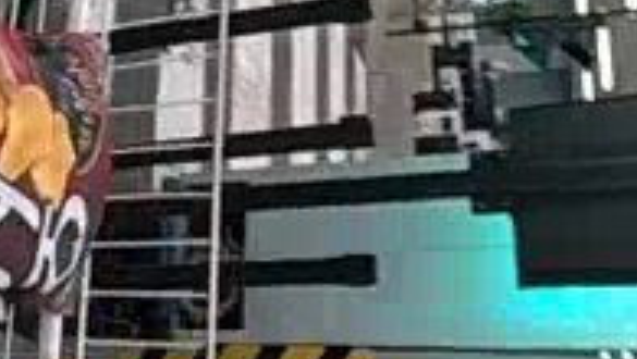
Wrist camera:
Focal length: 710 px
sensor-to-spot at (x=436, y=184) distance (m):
1.3
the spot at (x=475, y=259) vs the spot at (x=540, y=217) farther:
spot at (x=475, y=259)
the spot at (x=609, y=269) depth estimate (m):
1.3
